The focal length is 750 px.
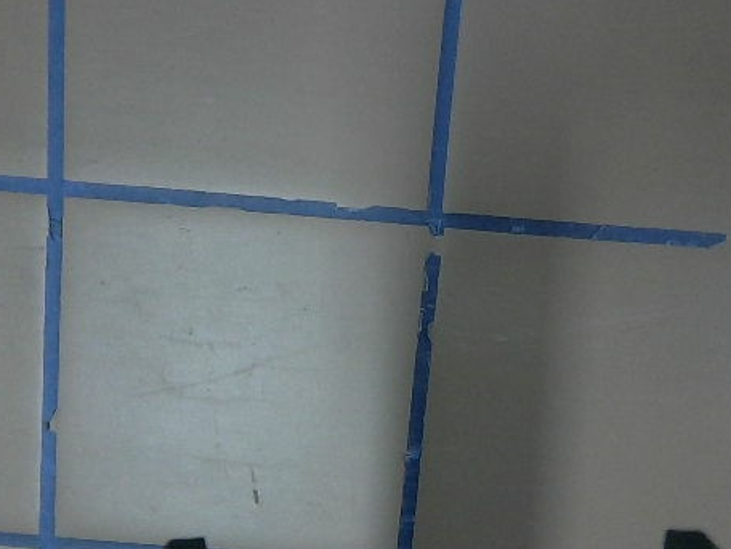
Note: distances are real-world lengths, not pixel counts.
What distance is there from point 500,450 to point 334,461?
0.11 metres

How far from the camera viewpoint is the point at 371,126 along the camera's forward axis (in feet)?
1.52

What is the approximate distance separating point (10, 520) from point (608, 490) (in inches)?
16.05

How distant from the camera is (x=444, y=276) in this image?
479 mm

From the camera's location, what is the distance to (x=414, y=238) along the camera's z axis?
47.5 centimetres

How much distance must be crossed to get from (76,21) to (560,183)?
1.017 feet

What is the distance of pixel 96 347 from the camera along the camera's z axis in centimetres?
49.1

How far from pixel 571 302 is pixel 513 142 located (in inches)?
4.31

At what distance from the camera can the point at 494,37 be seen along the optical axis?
451 millimetres

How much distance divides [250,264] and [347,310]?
0.07 metres

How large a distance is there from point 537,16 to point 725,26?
11.3 cm

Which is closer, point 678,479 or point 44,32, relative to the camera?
point 44,32

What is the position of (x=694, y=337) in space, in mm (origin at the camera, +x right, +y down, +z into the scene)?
(214, 41, 484)

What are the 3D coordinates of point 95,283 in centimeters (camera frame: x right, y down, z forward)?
(-17.3, 0.6, 48.3)

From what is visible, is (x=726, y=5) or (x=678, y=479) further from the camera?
(x=678, y=479)

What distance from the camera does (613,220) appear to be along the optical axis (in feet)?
1.54

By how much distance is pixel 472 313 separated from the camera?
0.48m

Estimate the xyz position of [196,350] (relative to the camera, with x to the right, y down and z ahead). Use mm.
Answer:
(-110, 50, 490)

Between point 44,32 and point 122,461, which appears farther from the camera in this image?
point 122,461

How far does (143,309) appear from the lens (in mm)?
486

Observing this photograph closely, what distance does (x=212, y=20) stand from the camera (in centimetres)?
45.2
